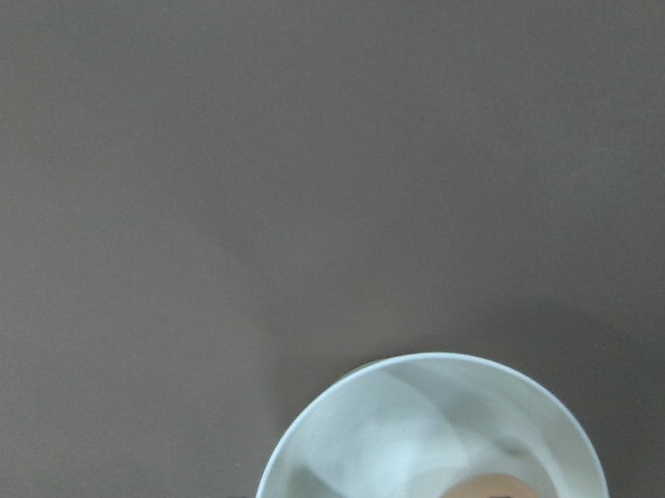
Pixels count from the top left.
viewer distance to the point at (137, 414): 194 millimeters
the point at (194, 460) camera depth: 195 millimeters
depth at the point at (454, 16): 197 millimeters
